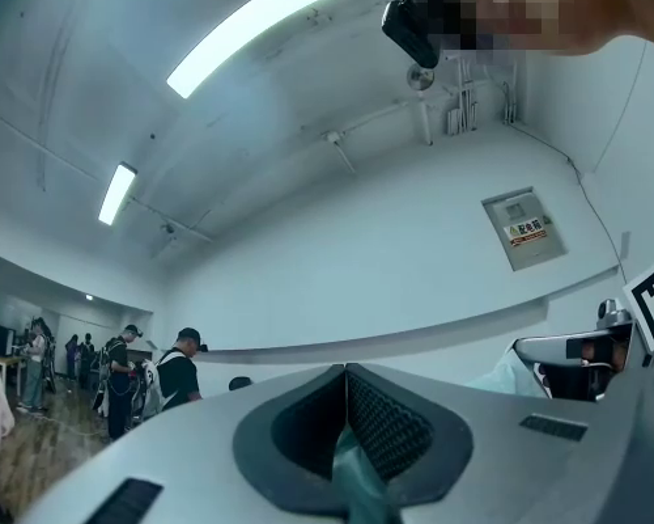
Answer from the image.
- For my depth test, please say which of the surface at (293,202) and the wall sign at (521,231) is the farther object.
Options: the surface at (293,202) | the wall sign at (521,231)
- the surface at (293,202)
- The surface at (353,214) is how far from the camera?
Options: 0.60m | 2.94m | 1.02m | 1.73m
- 1.73m
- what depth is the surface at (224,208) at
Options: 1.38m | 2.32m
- 2.32m
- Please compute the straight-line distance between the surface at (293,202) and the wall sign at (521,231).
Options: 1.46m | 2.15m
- 2.15m
